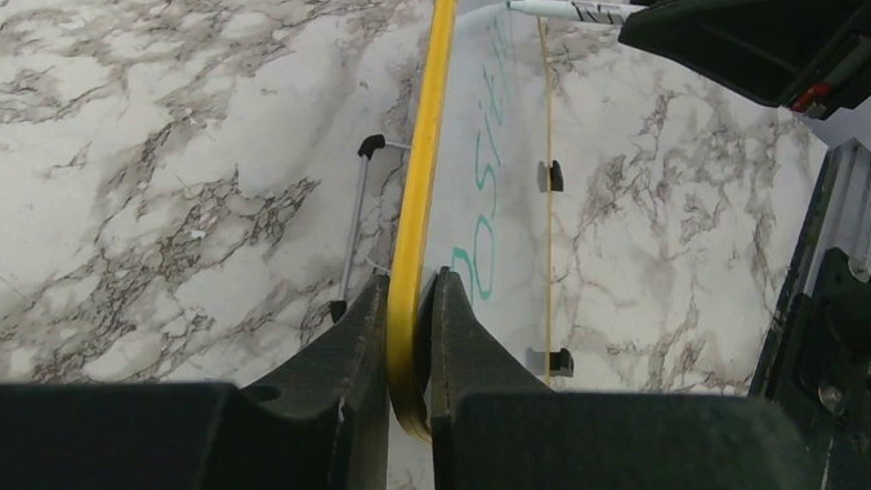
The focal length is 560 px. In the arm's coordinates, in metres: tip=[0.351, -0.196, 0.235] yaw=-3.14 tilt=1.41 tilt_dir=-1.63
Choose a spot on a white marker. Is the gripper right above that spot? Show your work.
White marker: pixel (570, 9)
Going straight down, the gripper lands at: (413, 286)
Gap right in the image ≈ 0.086 m
Gap up in the image ≈ 0.171 m
Image right, in the arm's axes = (cos(yaw), sin(yaw)) = (cos(-3.14), sin(-3.14)) = (-1.000, -0.002)
Image up, in the arm's axes = (-sin(yaw), cos(yaw)) = (0.002, -1.000)
Move = gap right · image right + gap up · image up = 0.086 · (-1.000, -0.002) + 0.171 · (0.002, -1.000) = (-0.086, -0.171) m
New position = tip + move = (0.351, -0.196) + (-0.086, -0.171) = (0.265, -0.367) m
Length of the move = √((-0.086)² + (-0.171)²) = 0.191 m
Lined up (within 0.02 m)? 0.191 ≥ 0.02, so no
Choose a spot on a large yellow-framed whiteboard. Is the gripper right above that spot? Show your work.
Large yellow-framed whiteboard: pixel (474, 205)
Going straight down, the gripper lands at: (413, 286)
Gap right in the image ≈ 0.026 m
Gap up in the image ≈ 0.041 m
Image right, in the arm's axes = (cos(yaw), sin(yaw)) = (cos(-3.14), sin(-3.14)) = (-1.000, -0.002)
Image up, in the arm's axes = (-sin(yaw), cos(yaw)) = (0.002, -1.000)
Move = gap right · image right + gap up · image up = 0.026 · (-1.000, -0.002) + 0.041 · (0.002, -1.000) = (-0.026, -0.041) m
New position = tip + move = (0.351, -0.196) + (-0.026, -0.041) = (0.325, -0.237) m
Length of the move = √((-0.026)² + (-0.041)²) = 0.049 m
Lined up (within 0.02 m)? 0.049 ≥ 0.02, so no
